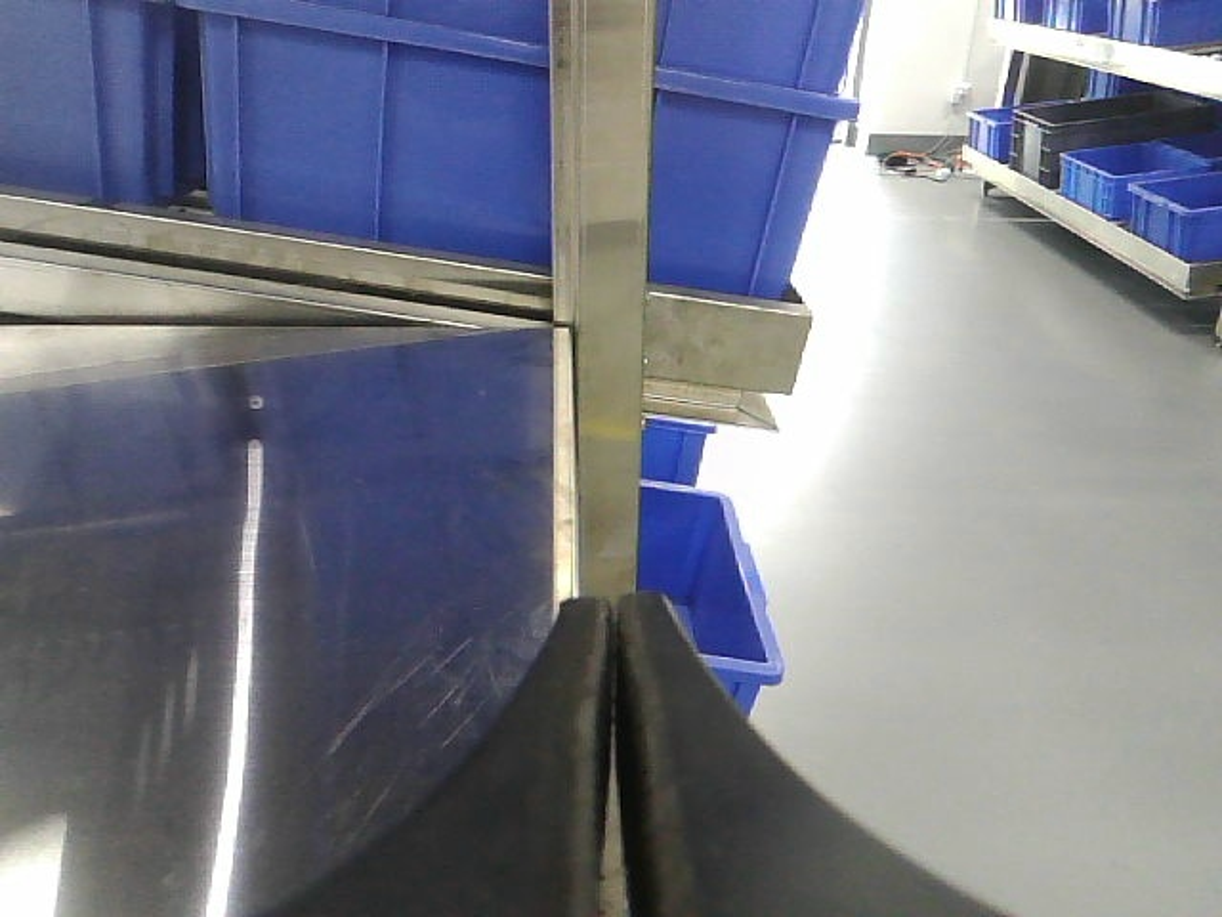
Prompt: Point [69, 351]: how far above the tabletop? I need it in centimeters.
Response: Approx. 0.0 cm.

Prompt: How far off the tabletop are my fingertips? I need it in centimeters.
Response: Approx. 14.7 cm.

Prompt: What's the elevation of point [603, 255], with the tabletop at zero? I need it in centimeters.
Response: Approx. 5.8 cm.

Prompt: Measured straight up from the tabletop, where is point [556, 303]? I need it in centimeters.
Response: Approx. 2.1 cm.

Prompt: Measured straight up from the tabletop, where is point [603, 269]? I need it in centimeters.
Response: Approx. 4.8 cm.

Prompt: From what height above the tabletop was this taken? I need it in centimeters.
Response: Approx. 22.6 cm.

